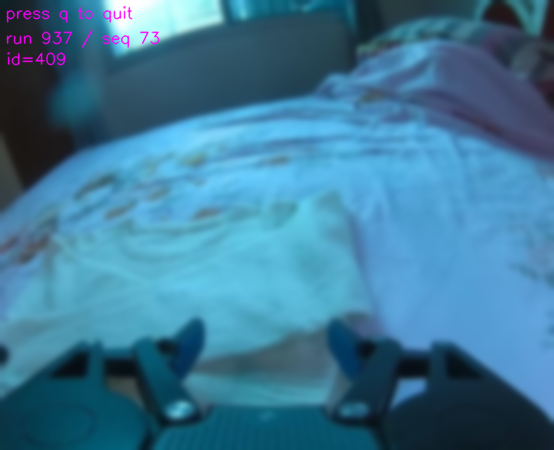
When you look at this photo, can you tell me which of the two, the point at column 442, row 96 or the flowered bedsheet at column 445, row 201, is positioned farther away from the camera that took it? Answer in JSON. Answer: {"value": "point at column 442, row 96"}
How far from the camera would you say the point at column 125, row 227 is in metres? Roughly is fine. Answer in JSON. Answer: {"value_m": 0.36}
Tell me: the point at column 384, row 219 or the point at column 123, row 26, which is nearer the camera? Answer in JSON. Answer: {"value": "point at column 384, row 219"}
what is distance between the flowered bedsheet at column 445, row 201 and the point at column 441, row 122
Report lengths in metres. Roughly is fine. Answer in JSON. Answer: {"value_m": 0.33}
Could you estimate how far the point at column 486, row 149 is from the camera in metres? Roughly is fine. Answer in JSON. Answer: {"value_m": 0.43}
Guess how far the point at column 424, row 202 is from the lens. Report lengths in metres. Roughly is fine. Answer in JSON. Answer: {"value_m": 0.31}
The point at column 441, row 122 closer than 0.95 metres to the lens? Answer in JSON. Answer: {"value": true}
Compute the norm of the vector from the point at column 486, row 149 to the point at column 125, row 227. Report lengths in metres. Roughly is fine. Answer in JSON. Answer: {"value_m": 0.61}
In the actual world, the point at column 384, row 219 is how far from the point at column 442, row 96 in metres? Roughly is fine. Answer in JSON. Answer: {"value_m": 0.46}
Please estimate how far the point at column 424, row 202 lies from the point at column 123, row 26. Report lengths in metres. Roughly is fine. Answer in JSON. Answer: {"value_m": 2.27}
